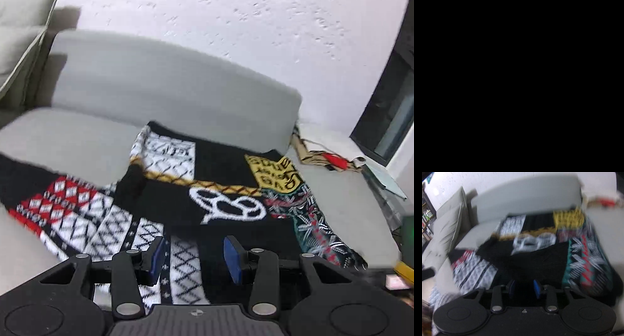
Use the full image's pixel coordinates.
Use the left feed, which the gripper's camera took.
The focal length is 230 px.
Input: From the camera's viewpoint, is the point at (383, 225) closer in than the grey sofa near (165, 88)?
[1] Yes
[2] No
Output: 1
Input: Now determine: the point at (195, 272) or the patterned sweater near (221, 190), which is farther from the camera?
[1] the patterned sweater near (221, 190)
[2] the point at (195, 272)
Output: 1
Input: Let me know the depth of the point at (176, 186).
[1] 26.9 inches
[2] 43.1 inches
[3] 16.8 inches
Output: 3
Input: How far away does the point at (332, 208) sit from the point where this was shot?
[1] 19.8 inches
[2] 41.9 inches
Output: 1
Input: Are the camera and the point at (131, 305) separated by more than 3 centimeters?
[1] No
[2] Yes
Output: 2
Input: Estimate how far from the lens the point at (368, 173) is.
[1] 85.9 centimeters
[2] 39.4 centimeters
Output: 1
